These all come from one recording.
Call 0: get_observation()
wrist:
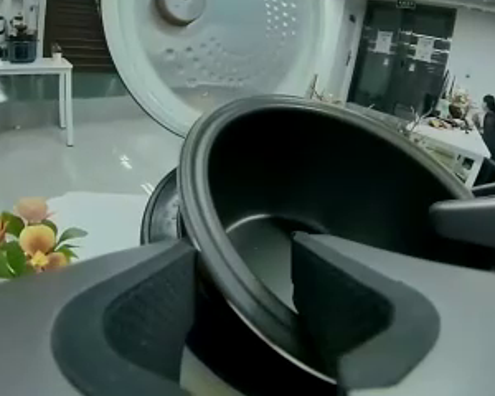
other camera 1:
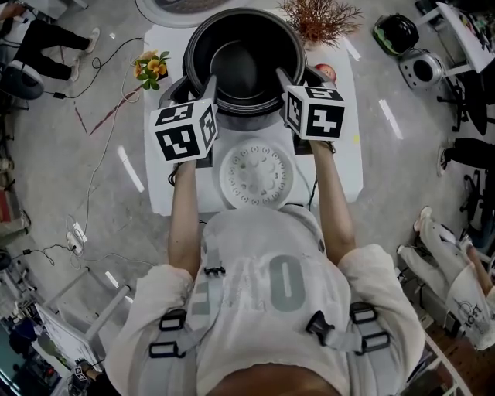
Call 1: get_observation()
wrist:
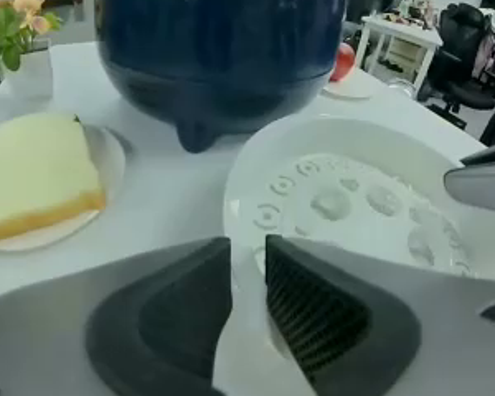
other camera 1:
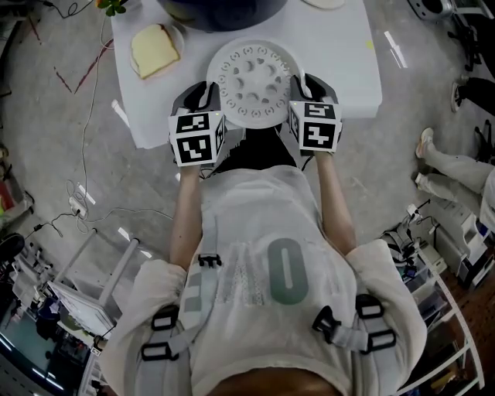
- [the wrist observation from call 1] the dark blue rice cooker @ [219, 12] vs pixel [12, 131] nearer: the dark blue rice cooker @ [219, 12]
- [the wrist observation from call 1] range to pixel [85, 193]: 16.5 centimetres
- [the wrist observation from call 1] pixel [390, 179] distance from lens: 18.5 centimetres
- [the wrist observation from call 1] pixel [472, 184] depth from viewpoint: 15.6 centimetres
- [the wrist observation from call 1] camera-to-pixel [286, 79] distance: 19.6 centimetres
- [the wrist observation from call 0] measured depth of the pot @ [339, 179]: 17.7 centimetres
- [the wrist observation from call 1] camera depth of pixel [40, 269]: 14.9 centimetres
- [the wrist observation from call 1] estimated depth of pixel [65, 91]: 29.0 centimetres
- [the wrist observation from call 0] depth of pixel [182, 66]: 18.9 centimetres
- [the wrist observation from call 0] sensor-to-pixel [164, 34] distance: 16.4 centimetres
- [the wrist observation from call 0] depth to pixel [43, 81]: 262.0 centimetres
